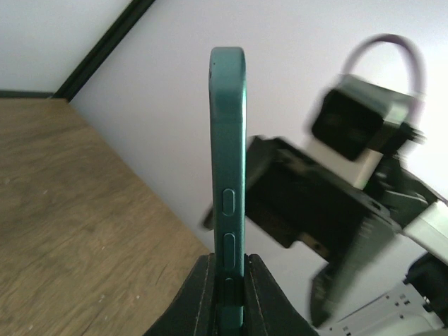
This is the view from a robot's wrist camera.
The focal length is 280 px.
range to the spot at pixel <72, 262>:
41 centimeters.
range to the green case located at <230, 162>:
7 centimeters.
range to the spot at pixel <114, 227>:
52 centimeters.
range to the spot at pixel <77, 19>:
57 centimeters.
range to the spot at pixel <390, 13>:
59 centimeters.
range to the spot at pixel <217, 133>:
7 centimeters.
